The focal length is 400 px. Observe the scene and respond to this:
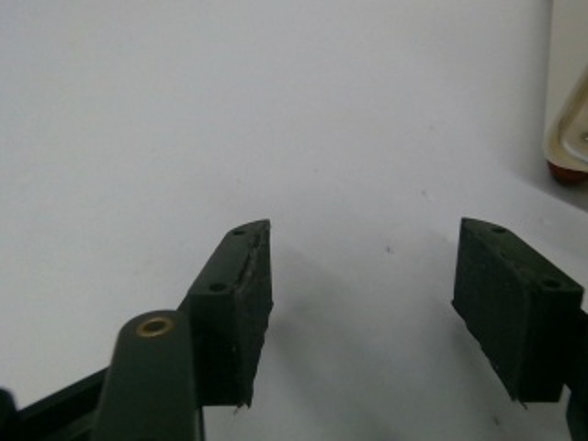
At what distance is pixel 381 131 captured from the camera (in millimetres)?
155

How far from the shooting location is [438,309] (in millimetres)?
114

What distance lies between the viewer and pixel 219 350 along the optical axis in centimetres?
7.0

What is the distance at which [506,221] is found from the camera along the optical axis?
0.128 m

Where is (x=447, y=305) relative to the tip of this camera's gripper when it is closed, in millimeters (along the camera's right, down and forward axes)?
(26, 19, 3)

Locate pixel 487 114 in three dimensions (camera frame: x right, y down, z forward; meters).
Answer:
(0.079, -0.043, 0.155)

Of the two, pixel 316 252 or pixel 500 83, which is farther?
pixel 500 83

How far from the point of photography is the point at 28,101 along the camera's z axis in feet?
0.584

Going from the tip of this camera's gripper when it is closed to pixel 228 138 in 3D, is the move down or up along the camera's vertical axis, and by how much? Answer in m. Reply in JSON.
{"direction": "up", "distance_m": 0.038}

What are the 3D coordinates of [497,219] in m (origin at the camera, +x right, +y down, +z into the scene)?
(0.068, 0.000, 0.128)

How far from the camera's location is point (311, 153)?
0.151 m

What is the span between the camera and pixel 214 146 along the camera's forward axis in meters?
0.156

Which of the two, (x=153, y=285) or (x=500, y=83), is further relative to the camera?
(x=500, y=83)

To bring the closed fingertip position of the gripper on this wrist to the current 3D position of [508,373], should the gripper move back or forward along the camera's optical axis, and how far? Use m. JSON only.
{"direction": "back", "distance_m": 0.041}

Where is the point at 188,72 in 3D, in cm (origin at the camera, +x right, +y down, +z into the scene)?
(-4.7, -6.6, 18.2)

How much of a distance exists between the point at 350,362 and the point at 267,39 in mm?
154

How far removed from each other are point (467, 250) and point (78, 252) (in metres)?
0.119

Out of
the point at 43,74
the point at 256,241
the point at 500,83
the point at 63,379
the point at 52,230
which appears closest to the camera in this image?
the point at 256,241

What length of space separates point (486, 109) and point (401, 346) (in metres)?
0.106

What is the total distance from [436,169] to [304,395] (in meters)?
0.089

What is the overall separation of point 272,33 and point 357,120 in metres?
0.072

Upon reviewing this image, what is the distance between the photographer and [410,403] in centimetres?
10.1

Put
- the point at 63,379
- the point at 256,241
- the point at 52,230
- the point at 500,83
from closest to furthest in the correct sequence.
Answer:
the point at 256,241 → the point at 63,379 → the point at 52,230 → the point at 500,83

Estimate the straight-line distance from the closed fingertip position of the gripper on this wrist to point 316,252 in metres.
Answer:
0.021

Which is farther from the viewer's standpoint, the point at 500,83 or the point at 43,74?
the point at 43,74

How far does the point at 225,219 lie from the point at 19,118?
104mm

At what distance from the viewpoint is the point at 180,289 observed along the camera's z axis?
12.5 cm
